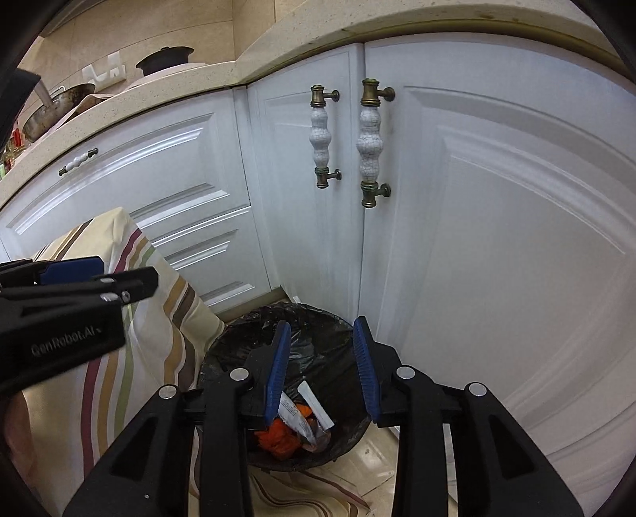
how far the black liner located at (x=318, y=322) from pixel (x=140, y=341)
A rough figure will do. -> approximately 282 millimetres
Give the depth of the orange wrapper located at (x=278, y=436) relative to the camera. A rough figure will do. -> approximately 298 millimetres
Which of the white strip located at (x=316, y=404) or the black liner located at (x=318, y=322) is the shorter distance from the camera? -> the white strip
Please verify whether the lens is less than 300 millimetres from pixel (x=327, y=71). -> yes
